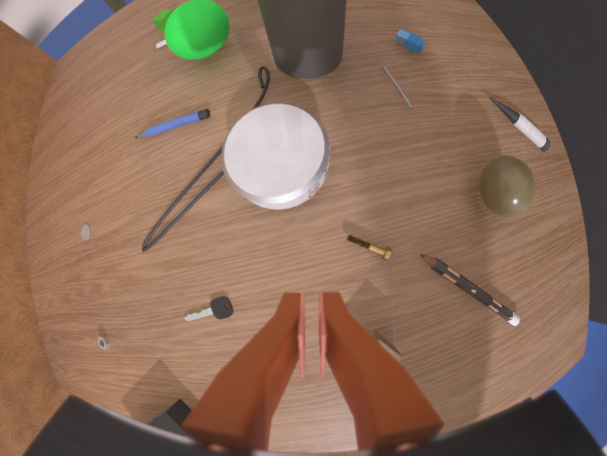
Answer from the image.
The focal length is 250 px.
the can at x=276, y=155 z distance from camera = 17.3 cm.
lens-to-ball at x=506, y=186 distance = 14.4 cm.
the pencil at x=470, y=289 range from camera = 17.7 cm.
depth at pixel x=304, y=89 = 21.3 cm.
